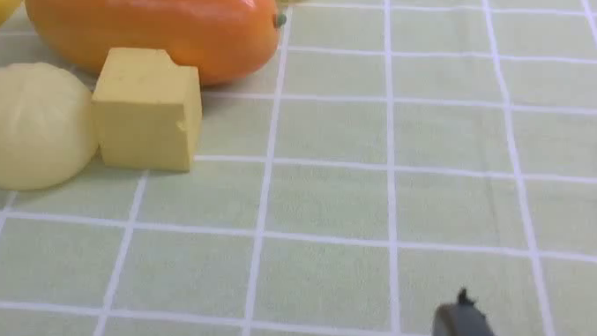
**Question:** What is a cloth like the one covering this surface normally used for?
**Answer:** Covering a table

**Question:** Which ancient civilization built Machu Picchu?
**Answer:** Machu Picchu was built by the Inca in the 15th century.

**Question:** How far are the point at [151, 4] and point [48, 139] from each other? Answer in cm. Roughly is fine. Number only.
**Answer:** 7

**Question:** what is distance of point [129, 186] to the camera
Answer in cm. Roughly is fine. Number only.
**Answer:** 30

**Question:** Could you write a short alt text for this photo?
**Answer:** A few objects in yellow and orange tones sit in the upper left of a pale green cloth with a white grid pattern.

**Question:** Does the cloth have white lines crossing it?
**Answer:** Yes, in a grid pattern

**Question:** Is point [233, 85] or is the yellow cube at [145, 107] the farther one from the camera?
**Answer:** point [233, 85]

